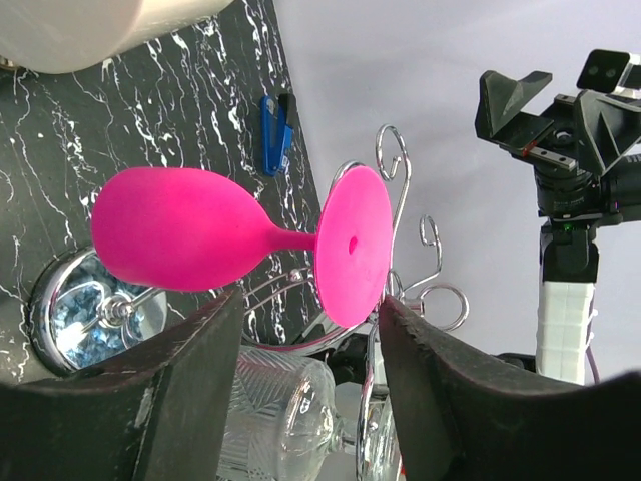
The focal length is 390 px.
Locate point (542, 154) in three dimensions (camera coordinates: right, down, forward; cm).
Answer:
(23.4, -9.0, 39.8)

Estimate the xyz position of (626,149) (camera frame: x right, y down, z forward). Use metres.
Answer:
(0.282, -0.084, 0.349)

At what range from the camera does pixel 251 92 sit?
2.317 ft

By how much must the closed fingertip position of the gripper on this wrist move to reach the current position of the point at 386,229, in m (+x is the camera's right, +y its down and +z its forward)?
(0.041, -0.026, 0.062)

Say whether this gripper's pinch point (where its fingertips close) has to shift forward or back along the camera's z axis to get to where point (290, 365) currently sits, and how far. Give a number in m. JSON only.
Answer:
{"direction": "forward", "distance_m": 0.051}

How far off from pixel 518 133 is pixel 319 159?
1.818ft

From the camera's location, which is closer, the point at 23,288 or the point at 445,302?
the point at 23,288

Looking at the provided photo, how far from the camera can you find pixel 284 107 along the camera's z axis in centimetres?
70.6

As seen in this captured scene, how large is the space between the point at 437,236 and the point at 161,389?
2.726ft

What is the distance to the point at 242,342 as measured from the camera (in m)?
0.626

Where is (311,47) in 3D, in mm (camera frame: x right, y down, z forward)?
(-3, -426, 850)

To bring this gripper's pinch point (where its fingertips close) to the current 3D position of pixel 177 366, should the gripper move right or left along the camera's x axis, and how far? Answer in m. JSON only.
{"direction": "left", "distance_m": 0.025}

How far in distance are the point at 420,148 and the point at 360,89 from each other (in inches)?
7.10

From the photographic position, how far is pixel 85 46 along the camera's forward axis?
28.4 cm

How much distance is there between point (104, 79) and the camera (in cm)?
44.5

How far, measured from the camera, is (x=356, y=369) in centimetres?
67.2

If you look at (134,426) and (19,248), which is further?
(19,248)

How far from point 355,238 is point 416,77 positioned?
2.306 feet

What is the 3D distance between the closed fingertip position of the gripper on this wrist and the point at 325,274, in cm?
1.6

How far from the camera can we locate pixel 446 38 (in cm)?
73.7

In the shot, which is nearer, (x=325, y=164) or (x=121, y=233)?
(x=121, y=233)

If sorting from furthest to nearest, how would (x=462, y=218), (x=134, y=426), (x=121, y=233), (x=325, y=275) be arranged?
(x=462, y=218) → (x=121, y=233) → (x=325, y=275) → (x=134, y=426)

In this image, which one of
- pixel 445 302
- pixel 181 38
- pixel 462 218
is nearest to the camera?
pixel 181 38

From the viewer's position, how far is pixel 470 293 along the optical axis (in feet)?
2.863

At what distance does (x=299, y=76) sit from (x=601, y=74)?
60.6 cm

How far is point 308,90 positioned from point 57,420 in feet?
2.986

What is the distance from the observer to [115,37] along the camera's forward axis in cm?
27.1
